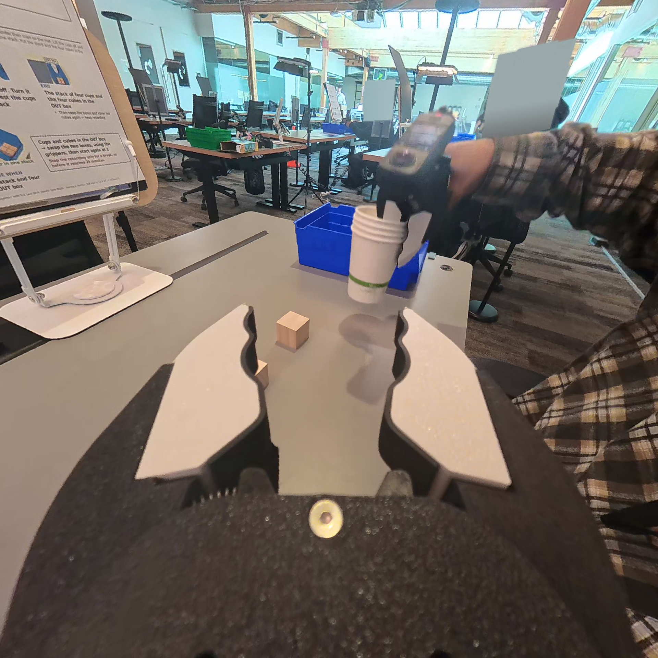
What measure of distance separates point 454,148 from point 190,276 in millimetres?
531

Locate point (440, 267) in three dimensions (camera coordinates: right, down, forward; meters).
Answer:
(0.299, -0.165, 0.738)

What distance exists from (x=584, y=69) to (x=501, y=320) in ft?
19.728

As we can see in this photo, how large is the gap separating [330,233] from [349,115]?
491.9 cm

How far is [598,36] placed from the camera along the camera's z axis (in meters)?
4.474

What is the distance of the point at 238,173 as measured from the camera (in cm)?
483.6

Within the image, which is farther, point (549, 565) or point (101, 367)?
point (101, 367)

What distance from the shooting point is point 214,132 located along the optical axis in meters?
2.150

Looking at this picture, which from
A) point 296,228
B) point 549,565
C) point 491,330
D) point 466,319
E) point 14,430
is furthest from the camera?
point 491,330

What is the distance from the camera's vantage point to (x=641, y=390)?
0.286m

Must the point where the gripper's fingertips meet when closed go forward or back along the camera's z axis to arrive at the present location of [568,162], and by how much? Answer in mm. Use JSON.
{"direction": "forward", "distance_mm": 181}

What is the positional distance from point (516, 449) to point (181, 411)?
8.4cm

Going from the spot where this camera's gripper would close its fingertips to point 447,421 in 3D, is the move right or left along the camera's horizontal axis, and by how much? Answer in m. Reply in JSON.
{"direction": "right", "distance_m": 0.032}

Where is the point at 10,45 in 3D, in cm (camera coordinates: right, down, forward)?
(-38.3, -34.1, 33.2)

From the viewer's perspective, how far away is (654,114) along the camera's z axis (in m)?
3.279

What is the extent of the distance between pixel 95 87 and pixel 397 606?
0.656 m

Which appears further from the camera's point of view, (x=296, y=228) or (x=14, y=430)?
(x=296, y=228)

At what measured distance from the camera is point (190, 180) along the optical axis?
13.999 ft

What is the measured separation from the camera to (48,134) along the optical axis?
0.372m

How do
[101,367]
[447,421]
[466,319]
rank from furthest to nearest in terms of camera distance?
[466,319] → [101,367] → [447,421]

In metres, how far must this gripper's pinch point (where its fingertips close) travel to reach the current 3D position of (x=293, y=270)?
0.532

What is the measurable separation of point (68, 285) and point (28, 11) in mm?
377

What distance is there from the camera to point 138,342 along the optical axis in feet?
1.400

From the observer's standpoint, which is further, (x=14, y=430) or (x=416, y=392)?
(x=14, y=430)

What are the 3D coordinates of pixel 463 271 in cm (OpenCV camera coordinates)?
(35.2, -15.0, 72.4)

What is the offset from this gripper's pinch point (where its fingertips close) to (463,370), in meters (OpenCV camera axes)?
(0.044, 0.023, -0.055)

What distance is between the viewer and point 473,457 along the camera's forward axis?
0.064 m
